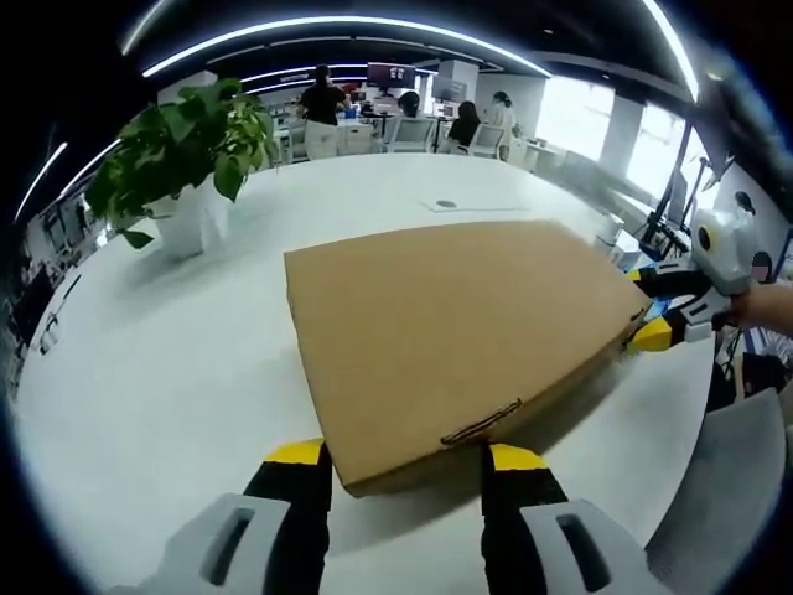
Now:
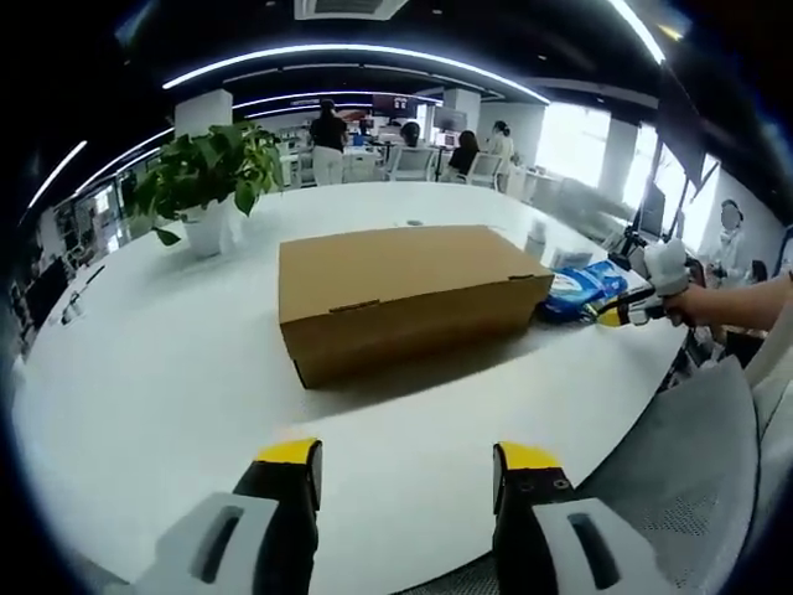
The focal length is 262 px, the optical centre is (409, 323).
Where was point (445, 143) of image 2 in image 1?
[443, 113]
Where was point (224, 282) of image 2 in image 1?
[209, 296]
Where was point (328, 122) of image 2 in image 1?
[323, 91]
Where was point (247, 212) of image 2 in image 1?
[232, 197]
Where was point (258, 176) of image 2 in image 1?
[246, 149]
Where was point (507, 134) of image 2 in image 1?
[508, 105]
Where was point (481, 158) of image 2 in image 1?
[483, 129]
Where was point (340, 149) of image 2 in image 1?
[333, 123]
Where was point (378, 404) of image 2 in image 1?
[471, 495]
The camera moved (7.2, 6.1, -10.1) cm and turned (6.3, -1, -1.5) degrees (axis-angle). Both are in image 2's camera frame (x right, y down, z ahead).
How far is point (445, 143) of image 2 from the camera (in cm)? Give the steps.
Same point in image 1: (443, 113)
Lens distortion: too large to triangulate
Estimated depth ≈ 304.1 cm
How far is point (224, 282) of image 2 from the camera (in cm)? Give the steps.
Same point in image 1: (209, 296)
Lens distortion: too large to triangulate
Estimated depth ≈ 37.4 cm
